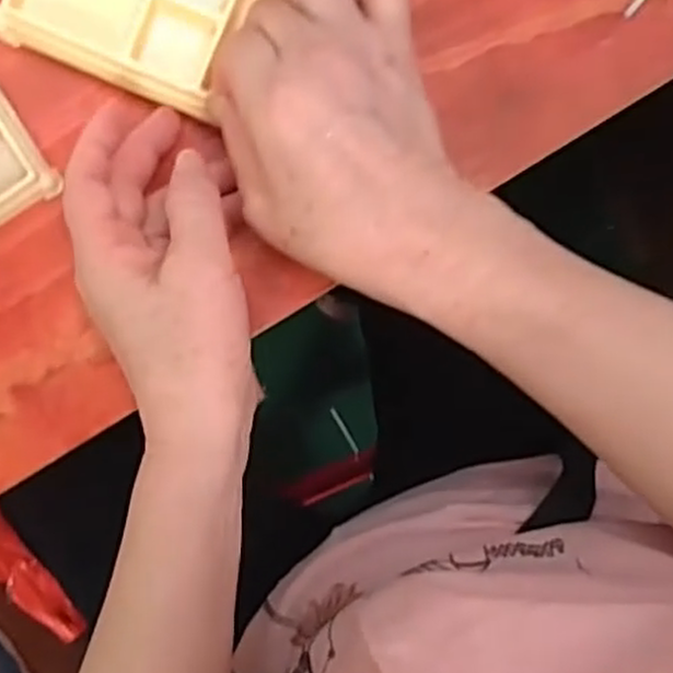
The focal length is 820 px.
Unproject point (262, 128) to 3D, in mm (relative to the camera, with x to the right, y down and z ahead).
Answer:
(-29, -76, 315)

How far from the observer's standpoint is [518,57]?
1.318 ft

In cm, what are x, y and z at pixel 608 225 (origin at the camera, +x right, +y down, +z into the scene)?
(21.6, -8.5, 68.1)

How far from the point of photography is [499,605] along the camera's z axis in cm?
31.6

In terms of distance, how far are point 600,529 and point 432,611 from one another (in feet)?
0.387

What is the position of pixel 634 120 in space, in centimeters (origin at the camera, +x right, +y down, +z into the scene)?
(21.2, -15.2, 62.3)

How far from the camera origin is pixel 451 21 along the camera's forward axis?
1.319 ft

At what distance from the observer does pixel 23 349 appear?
1.292ft

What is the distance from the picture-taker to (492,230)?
1.075 ft

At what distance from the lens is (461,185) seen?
331 mm

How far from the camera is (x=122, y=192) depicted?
14.00 inches

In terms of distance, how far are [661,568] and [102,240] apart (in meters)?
0.276

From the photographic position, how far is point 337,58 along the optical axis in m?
0.319

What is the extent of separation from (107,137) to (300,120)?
9.5 cm

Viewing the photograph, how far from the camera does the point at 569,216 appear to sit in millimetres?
703

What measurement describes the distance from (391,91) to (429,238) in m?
0.059

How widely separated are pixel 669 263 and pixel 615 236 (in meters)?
0.048
